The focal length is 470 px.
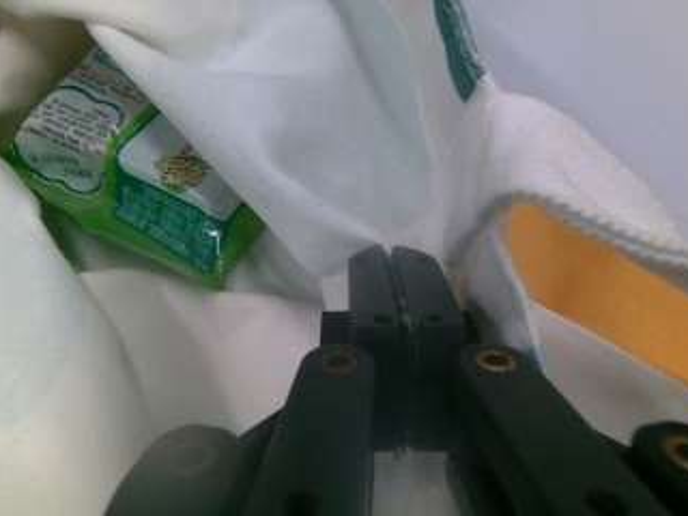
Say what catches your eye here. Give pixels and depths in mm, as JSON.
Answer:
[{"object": "cloth", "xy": [366, 162], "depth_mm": 139}, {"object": "packet", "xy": [123, 179], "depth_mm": 160}]

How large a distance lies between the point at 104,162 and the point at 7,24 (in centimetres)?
6.8

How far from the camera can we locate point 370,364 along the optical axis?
0.230 ft

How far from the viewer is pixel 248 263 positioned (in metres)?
0.15

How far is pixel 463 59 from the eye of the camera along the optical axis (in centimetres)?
11.9

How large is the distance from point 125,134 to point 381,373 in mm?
131

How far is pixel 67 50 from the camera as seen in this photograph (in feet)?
0.60

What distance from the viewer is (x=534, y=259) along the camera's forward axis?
0.358 ft

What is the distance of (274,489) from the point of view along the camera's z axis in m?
0.05

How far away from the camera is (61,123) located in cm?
16.7

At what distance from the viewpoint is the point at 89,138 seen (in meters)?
0.16

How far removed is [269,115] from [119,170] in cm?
6.5

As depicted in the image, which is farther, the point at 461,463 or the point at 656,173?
the point at 656,173

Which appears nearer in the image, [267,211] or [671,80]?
[267,211]

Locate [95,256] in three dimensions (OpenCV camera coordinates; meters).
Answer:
(-0.087, 0.000, 0.165)

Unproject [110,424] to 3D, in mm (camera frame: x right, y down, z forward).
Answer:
(-53, 38, 106)

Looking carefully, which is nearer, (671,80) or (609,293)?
(609,293)

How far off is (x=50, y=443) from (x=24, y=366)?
20 millimetres
